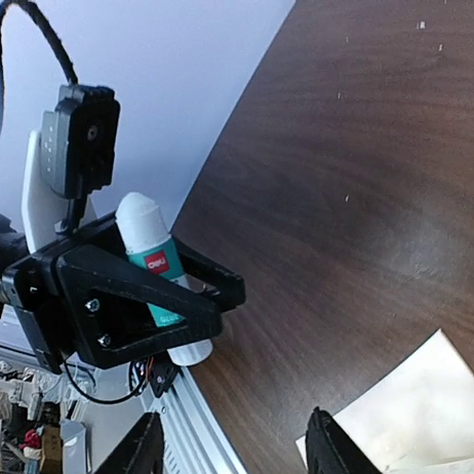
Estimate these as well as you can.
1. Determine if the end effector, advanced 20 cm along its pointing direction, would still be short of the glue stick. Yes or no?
No.
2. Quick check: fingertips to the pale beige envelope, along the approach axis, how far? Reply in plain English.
The pale beige envelope lies ahead of the gripper tips, along the gripper axis, by 6.6 cm.
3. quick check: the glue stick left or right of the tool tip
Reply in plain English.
From the hand's current position, the glue stick is to the left.
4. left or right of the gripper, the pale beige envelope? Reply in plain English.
Aligning the TCP with the pale beige envelope requires a shift to the right.
